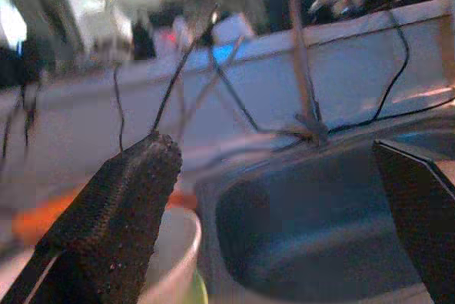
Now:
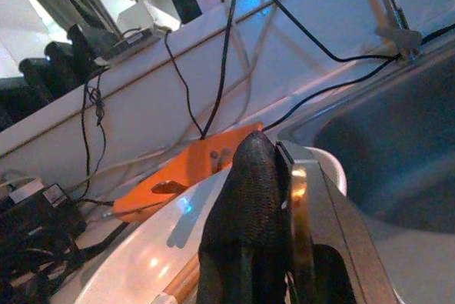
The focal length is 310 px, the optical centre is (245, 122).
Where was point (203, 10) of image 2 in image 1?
[158, 54]
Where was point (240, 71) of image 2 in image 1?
[177, 116]
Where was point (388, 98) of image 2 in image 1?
[291, 172]
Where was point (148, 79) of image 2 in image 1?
[88, 102]
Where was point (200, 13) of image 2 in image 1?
[154, 56]
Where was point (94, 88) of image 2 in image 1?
[31, 96]
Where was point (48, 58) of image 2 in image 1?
out of view
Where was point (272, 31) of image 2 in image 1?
[212, 90]
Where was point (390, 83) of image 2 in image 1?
[296, 160]
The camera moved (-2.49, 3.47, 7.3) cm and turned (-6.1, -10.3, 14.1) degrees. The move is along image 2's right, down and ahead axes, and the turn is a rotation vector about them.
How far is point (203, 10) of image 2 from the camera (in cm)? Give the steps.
Match in image 1: (158, 54)
Lens distortion: small
Corrected for the turn = (158, 54) rotated by (6.1, 10.3, -14.1) degrees = (196, 39)
Parallax in y = 39 − 10 = 29 px
Pixels from centre = 39 − 122 = -83 px
Depth = (focal length × move down − pixels from centre × move ahead) ÷ parallax = (310 × 3.47 − (-83) × 7.3) ÷ 29 = (1075.7 − (-605.9)) ÷ 29 = 1681.6 ÷ 29 = 58.0 cm
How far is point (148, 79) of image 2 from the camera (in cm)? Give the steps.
Match in image 1: (88, 102)
Lens distortion: small
Corrected for the turn = (88, 102) rotated by (6.1, 10.3, -14.1) degrees = (148, 101)
Parallax in y = 101 − 79 = 22 px
Pixels from centre = 101 − 122 = -21 px
Depth = (focal length × move down − pixels from centre × move ahead) ÷ parallax = (310 × 3.47 − (-21) × 7.3) ÷ 22 = (1075.7 − (-153.3)) ÷ 22 = 1229 ÷ 22 = 55.9 cm
